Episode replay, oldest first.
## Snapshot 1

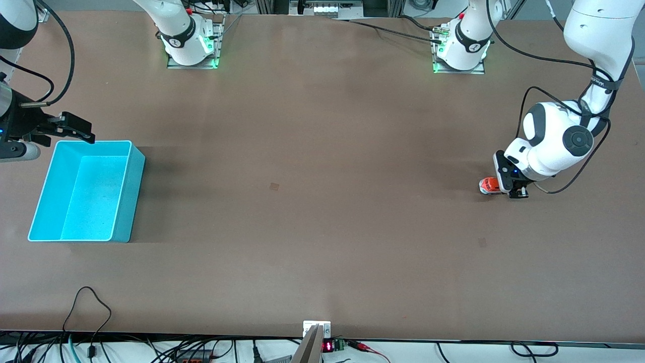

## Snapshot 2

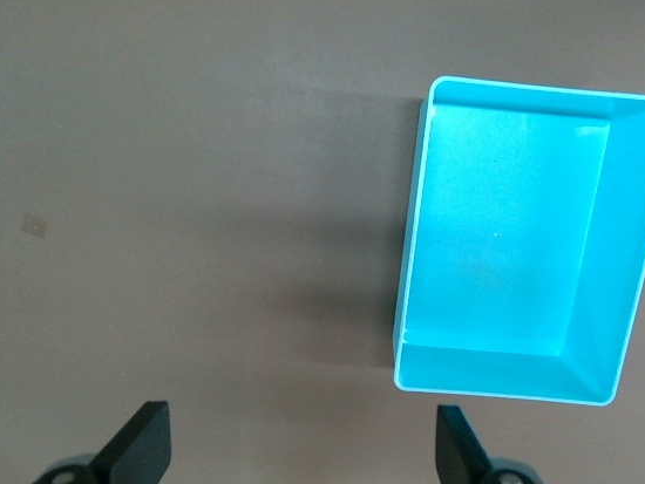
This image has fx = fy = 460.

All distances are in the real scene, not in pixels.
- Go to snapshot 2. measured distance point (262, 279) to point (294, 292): 4.1 cm
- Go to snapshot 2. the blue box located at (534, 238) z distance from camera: 54.1 cm
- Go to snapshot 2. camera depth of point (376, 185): 53.8 cm
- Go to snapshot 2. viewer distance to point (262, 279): 56.5 cm
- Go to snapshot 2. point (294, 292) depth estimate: 56.6 cm
